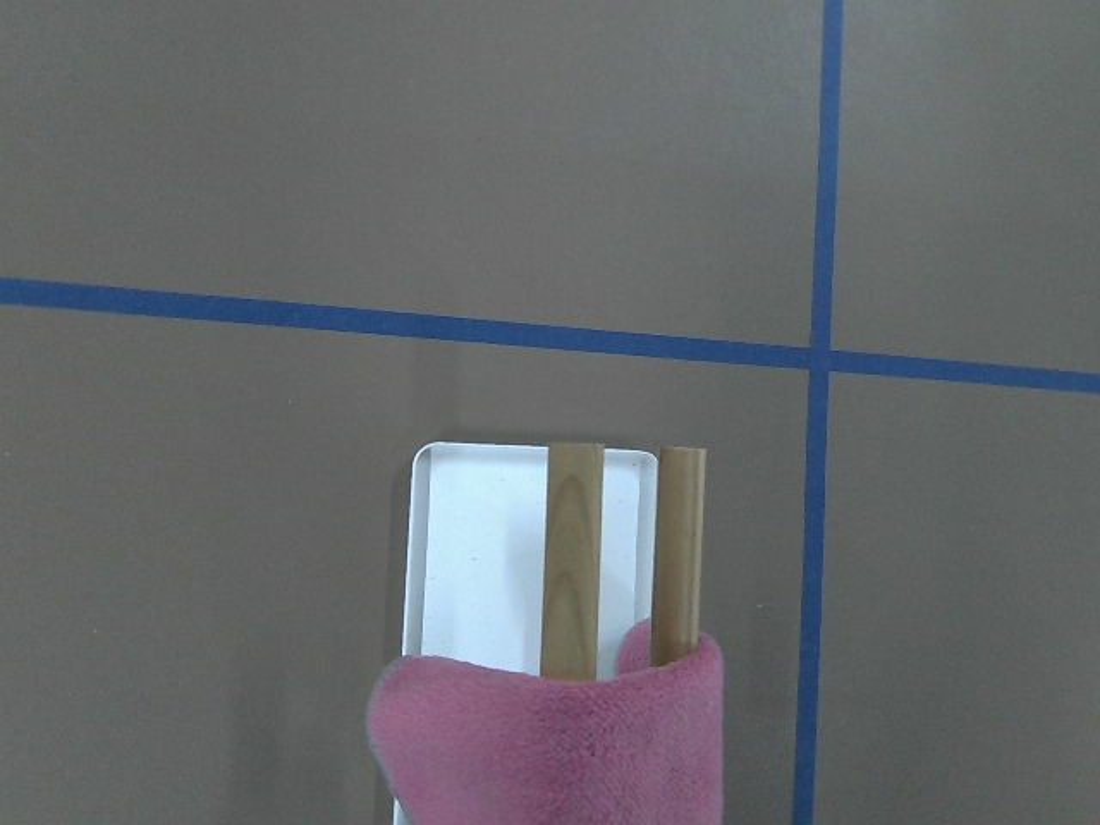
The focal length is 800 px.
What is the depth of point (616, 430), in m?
0.350
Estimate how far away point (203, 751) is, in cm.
31.0
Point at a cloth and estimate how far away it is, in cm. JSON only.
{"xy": [478, 746], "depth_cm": 21.2}
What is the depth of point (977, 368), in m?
0.391
